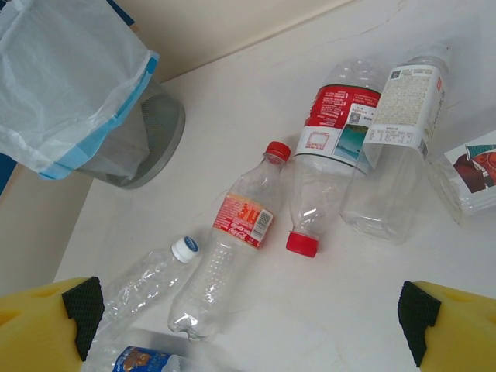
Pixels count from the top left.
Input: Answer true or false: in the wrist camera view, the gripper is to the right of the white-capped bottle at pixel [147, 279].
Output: true
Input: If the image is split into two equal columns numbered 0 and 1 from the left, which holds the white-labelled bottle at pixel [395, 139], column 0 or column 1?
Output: column 1
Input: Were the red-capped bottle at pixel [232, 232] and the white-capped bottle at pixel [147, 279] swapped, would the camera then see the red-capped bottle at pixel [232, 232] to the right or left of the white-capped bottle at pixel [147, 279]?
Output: left
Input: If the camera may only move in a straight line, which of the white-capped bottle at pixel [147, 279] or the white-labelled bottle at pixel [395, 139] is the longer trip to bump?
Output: the white-capped bottle
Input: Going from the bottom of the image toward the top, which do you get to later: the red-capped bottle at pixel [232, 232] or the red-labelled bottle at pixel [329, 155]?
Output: the red-labelled bottle
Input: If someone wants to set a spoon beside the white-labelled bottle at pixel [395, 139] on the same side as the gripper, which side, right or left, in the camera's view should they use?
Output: left
